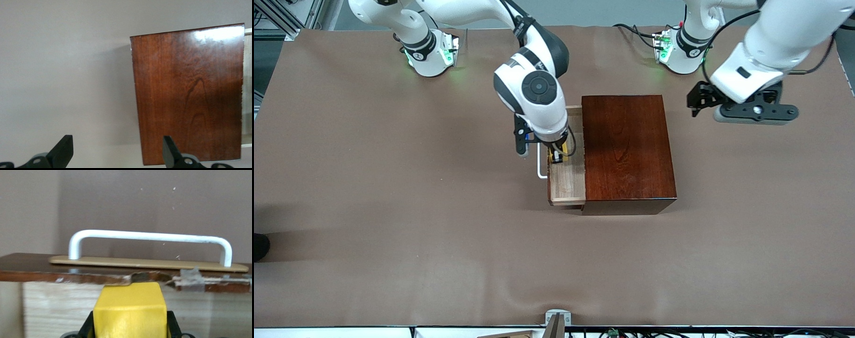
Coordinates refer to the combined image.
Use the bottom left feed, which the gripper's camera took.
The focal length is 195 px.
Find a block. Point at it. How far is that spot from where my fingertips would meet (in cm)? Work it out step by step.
Where the fingertips would meet: at (132, 319), depth ~ 16.4 cm
Block: at (130, 324), depth ~ 12.9 cm
Ahead = object depth - fingertip depth = 12.9 - 16.4 = -3.5 cm
Right of the fingertips ~ 0.1 cm
Down from the fingertips ~ -1.0 cm
Straight-line distance = sqrt(ahead**2 + right**2 + down**2) = sqrt((-3.5)**2 + 0.1**2 + (-1.0)**2) = 3.6 cm
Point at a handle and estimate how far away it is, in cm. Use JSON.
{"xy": [149, 236], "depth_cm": 19.3}
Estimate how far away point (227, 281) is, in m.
0.171
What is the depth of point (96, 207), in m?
0.328
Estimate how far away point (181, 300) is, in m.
0.237
